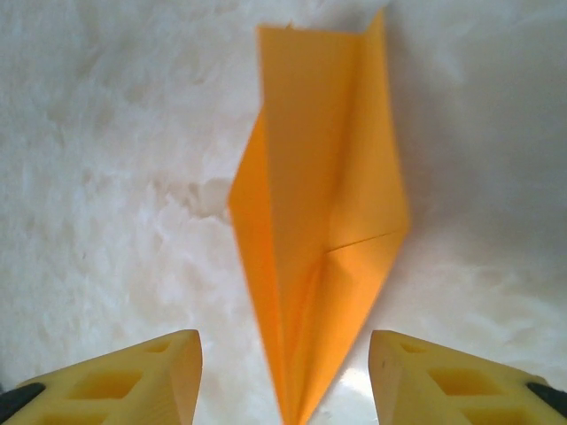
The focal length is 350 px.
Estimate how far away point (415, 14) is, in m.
0.151
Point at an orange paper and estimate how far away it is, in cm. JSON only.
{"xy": [317, 205], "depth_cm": 15.0}
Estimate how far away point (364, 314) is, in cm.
14.9
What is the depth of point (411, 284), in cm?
15.0
